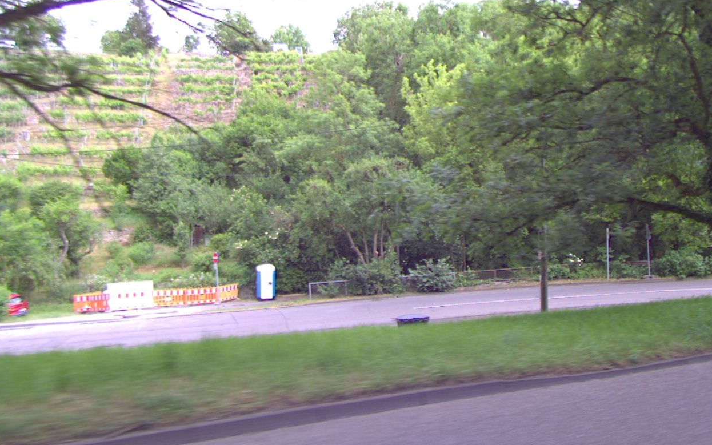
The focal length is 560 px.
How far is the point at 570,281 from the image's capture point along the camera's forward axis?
30.1 metres

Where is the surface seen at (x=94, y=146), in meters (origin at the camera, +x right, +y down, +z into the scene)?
(-27.57, -7.69, 60.66)

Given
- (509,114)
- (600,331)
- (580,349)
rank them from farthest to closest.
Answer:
(509,114)
(600,331)
(580,349)

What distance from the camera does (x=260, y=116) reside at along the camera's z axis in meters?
57.1

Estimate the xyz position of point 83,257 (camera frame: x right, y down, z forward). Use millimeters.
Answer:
(-19641, 2468, 41326)

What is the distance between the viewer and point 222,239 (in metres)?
45.5

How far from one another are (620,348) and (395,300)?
69.6ft

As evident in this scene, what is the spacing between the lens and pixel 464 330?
274 inches

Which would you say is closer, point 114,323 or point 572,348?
point 572,348

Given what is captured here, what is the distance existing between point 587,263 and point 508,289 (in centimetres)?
633

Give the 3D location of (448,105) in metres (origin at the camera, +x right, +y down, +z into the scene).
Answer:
(1.83, -2.20, 11.03)

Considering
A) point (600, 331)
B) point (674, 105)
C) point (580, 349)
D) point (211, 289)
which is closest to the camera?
point (580, 349)

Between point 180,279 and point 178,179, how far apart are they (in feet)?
48.6

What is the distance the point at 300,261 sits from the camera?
39198 millimetres

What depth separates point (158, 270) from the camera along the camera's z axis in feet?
138

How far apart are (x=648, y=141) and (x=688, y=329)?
4143 mm

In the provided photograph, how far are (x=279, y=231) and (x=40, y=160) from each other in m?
33.4

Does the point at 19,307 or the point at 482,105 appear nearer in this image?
the point at 482,105

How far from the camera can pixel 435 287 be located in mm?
30424

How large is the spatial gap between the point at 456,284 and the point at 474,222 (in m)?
18.4

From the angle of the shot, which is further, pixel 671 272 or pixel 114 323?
pixel 671 272

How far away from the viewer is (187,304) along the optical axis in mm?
33571

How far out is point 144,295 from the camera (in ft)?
119
